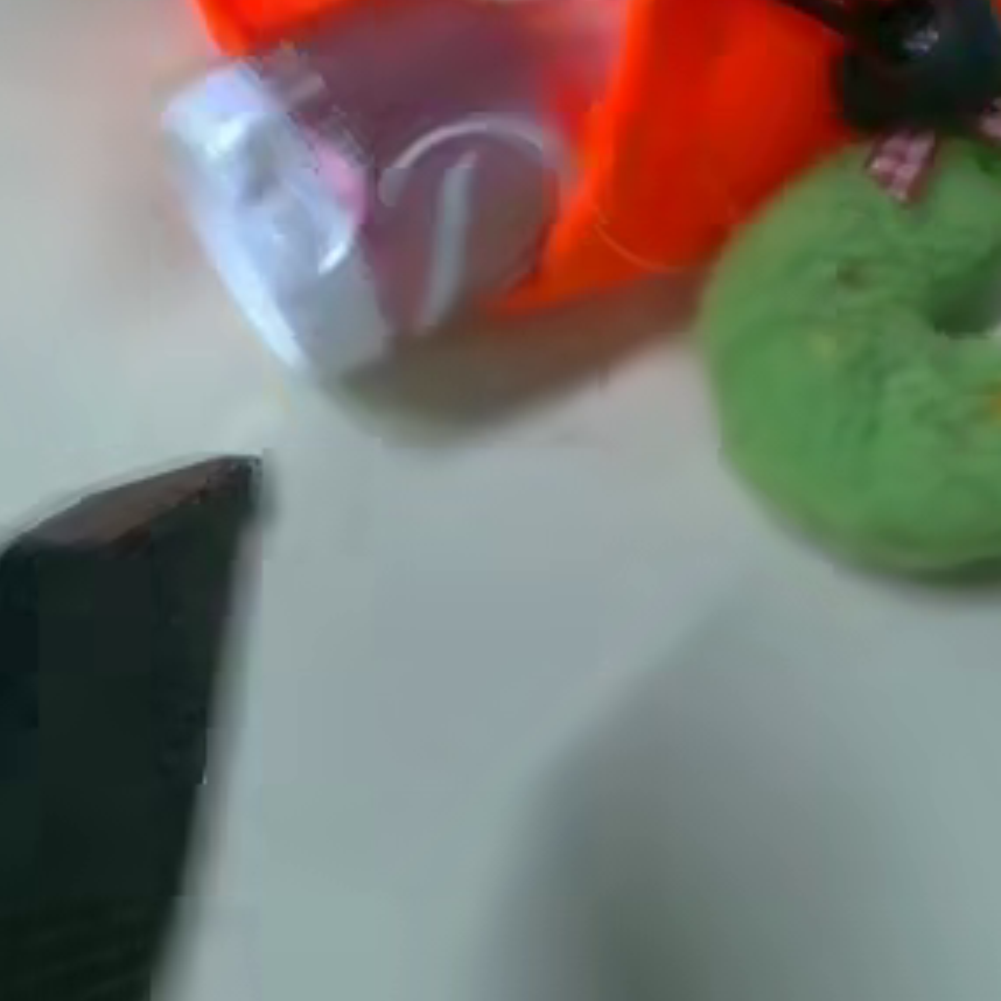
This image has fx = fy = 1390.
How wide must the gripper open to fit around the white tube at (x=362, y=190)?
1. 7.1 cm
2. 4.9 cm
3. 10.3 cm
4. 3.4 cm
2. 4.9 cm
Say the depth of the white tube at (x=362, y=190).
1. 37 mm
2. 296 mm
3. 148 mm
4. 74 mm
3. 148 mm
